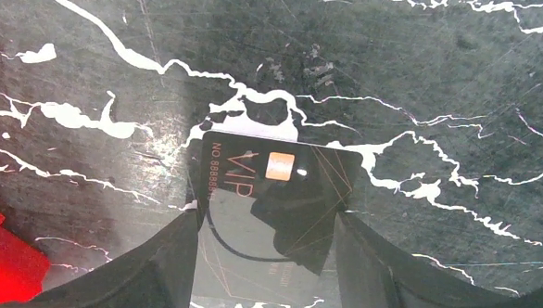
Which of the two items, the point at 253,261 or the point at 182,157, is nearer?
the point at 182,157

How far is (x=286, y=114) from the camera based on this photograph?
127 millimetres

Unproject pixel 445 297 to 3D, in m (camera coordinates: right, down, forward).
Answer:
(0.029, 0.024, 0.066)

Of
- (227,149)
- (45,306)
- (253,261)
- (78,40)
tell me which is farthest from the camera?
(253,261)

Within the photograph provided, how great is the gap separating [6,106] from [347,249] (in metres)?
0.12

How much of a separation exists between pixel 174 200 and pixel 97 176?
0.03m

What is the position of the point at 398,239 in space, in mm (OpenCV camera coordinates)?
(50, 34, 157)

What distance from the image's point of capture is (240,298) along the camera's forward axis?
177 millimetres

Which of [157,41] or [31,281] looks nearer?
[157,41]

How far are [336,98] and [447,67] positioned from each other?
1.30 inches

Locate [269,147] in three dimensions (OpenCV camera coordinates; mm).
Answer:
(-1, -2, 133)

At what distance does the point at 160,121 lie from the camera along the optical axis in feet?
0.42

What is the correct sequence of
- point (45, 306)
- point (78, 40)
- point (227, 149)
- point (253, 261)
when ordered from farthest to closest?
point (253, 261), point (227, 149), point (78, 40), point (45, 306)

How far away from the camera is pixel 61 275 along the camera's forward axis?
169mm

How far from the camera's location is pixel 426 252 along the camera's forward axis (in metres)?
0.16

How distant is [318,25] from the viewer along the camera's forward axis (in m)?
0.11

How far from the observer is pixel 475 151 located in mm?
134

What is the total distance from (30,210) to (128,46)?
0.08m

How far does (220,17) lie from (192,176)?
0.182 feet

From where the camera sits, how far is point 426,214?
0.15 m

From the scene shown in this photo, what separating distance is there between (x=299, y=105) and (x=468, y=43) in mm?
51

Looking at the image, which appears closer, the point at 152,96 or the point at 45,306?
the point at 45,306

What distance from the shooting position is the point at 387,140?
0.432 ft
